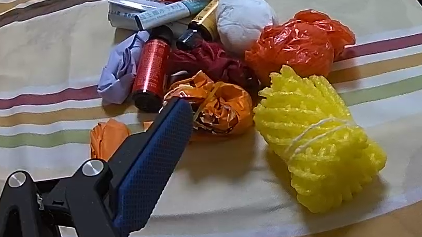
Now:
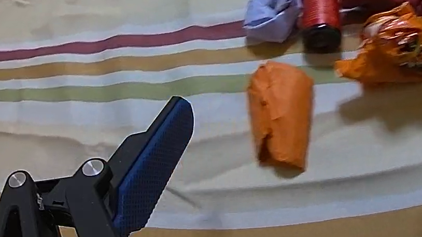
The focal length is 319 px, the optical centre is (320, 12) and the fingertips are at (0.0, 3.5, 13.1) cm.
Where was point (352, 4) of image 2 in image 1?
[178, 69]
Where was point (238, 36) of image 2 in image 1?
[97, 98]
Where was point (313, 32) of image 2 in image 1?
[137, 97]
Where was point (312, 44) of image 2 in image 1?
[140, 105]
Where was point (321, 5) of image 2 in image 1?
[146, 73]
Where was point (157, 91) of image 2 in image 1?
[42, 141]
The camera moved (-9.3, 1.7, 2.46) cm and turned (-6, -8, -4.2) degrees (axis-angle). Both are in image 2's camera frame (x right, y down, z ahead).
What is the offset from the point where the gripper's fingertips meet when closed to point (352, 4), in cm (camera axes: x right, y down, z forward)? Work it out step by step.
In image 1: (178, 69)
Lens distortion: too large to triangulate
Depth by eye ≈ 19.4 cm
Right of the camera = (x - centre x) * depth / focal length = (352 - 320) * 19.4 / 319 = 1.9 cm
Down from the camera = (y - centre y) * depth / focal length = (4 - 12) * 19.4 / 319 = -0.5 cm
From the fingertips = (right, down, depth) - fingertips = (1.9, -0.5, 19.4) - (0.0, 3.5, 13.1) = (1.9, -4.0, 6.3) cm
Between the fingers? no
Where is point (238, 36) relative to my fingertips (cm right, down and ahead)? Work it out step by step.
In image 1: (97, 98)
Lens distortion: too large to triangulate
Depth by eye ≈ 19.4 cm
Right of the camera ≈ -5.1 cm
Down from the camera ≈ 1.6 cm
From the fingertips = (right, down, depth) - fingertips = (-5.1, 1.6, 19.4) - (0.0, 3.5, 13.1) = (-5.1, -1.9, 6.3) cm
Between the fingers? no
